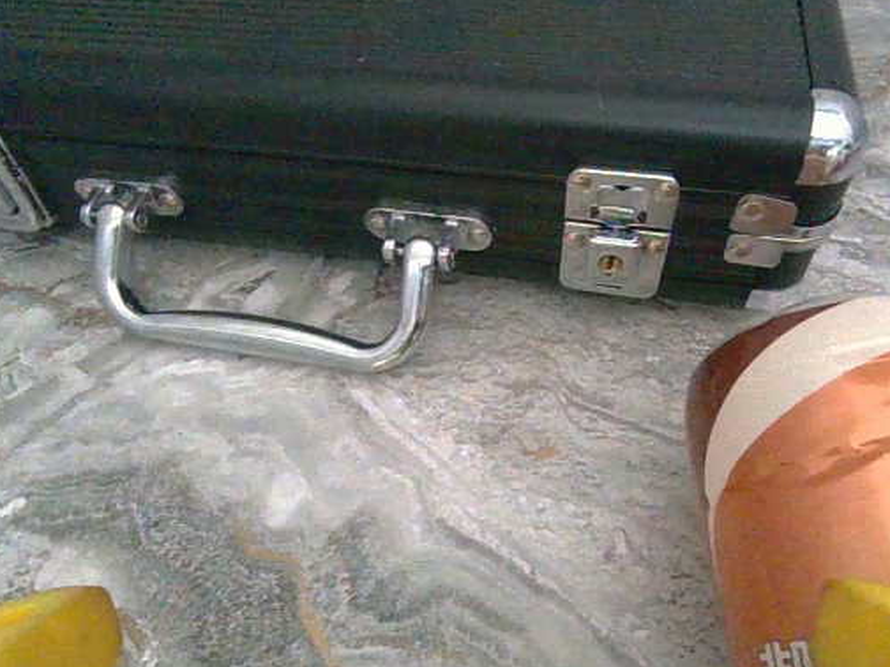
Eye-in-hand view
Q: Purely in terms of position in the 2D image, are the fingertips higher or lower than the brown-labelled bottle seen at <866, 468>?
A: lower
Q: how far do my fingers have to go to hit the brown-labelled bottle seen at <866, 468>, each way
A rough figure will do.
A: right: 6 cm, up: 1 cm, forward: 2 cm
